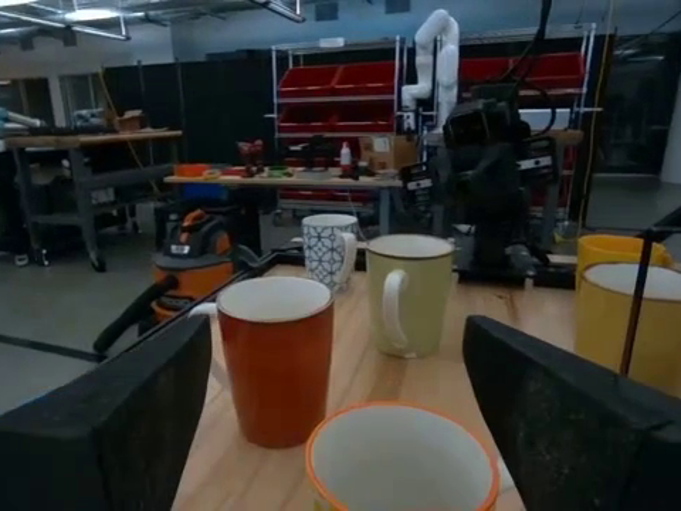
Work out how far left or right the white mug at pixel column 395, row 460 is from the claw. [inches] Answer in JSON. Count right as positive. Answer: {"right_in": 1.4}
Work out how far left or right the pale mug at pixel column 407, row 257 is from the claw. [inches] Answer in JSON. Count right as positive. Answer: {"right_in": 3.6}
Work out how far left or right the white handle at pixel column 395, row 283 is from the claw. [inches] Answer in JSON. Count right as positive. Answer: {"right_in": 3.0}
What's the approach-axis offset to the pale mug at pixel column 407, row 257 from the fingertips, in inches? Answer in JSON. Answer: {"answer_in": 13.3}
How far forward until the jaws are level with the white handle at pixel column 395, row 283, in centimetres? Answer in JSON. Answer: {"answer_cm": 32.0}
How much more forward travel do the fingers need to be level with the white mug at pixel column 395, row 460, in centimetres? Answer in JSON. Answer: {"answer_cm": 9.1}
